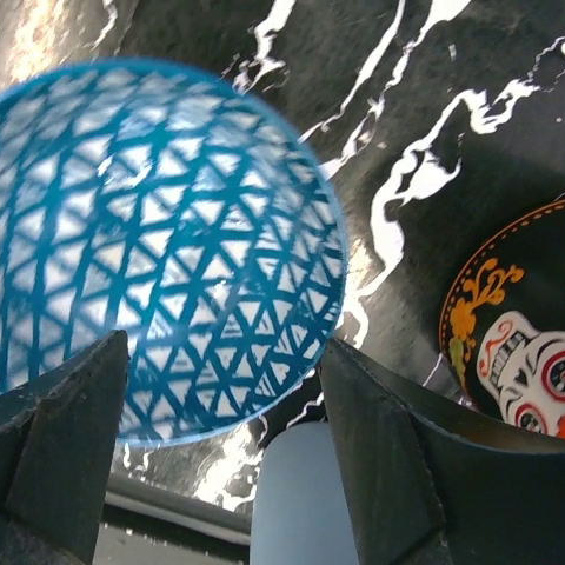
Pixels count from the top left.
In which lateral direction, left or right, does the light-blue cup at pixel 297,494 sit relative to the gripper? Confirmed: right.
